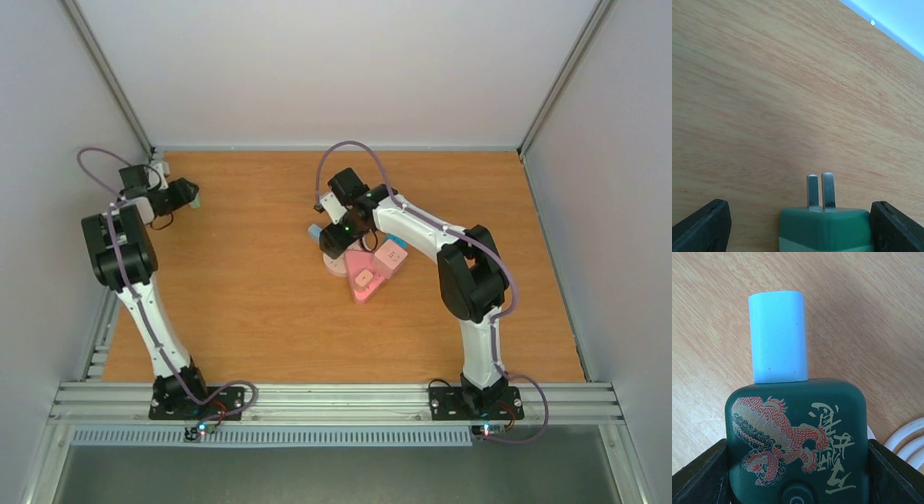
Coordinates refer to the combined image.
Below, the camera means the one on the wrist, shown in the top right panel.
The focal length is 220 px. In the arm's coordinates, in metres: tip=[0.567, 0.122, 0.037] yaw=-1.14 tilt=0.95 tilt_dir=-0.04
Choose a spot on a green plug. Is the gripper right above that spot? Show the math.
Green plug: pixel (825, 237)
Going straight down, the gripper lands at: (799, 212)
Gap right in the image ~ 0.000 m
Gap up in the image ~ -0.009 m
Image right, in the arm's axes = (cos(yaw), sin(yaw)) = (cos(-1.14), sin(-1.14)) = (0.418, -0.909)
Image up, in the arm's axes = (-sin(yaw), cos(yaw)) = (0.909, 0.418)
Move = gap right * image right + gap up * image up = 0.000 * (0.418, -0.909) + (-0.009) * (0.909, 0.418) = (-0.008, -0.004) m
Goal = tip + move = (0.567, 0.122) + (-0.008, -0.004) = (0.559, 0.118) m
Length of the move = sqrt((-0.008)**2 + (-0.004)**2) = 0.009 m
Lined up (within 0.02 m)? 0.009 < 0.02, so yes
